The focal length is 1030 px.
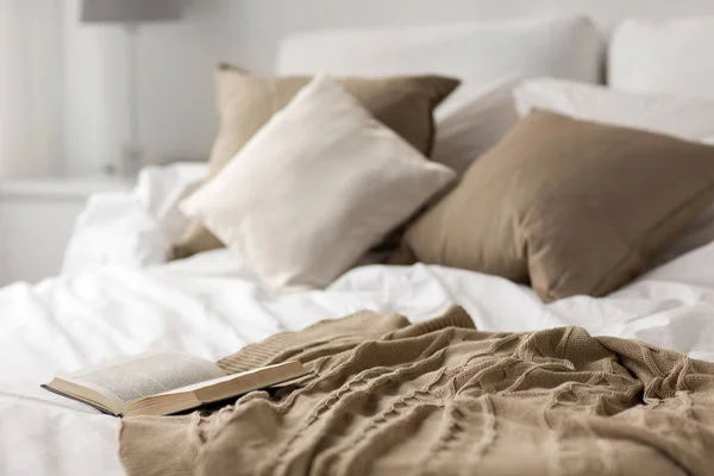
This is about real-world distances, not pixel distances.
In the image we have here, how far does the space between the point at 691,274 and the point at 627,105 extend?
550 mm

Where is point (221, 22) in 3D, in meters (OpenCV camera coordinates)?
(-0.45, -0.71, 3.39)

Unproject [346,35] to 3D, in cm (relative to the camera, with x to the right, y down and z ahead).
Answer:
(-3, -59, 297)

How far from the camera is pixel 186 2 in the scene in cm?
342

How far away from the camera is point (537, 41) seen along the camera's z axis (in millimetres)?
2695

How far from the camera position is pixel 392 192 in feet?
7.36

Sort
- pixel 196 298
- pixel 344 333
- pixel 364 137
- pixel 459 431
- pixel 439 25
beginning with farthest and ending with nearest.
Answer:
pixel 439 25
pixel 364 137
pixel 196 298
pixel 344 333
pixel 459 431

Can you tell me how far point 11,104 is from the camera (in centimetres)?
337

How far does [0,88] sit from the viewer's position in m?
3.32

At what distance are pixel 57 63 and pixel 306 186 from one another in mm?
1687

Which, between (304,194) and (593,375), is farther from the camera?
(304,194)

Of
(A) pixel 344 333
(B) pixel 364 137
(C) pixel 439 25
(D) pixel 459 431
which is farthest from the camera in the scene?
(C) pixel 439 25

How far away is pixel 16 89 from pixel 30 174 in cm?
29

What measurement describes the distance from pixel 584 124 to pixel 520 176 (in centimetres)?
20

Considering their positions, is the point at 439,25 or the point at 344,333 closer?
the point at 344,333

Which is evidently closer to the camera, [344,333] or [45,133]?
[344,333]

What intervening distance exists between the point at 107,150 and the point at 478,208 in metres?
1.86

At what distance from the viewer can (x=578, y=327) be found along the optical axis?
54.2 inches

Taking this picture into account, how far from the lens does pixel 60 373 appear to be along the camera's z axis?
1507mm

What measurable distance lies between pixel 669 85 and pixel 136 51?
6.09ft

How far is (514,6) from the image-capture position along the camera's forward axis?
2955 millimetres

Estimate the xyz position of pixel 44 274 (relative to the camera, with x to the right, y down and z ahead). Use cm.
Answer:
(-97, 11, 321)

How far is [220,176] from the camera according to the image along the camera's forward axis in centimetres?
238
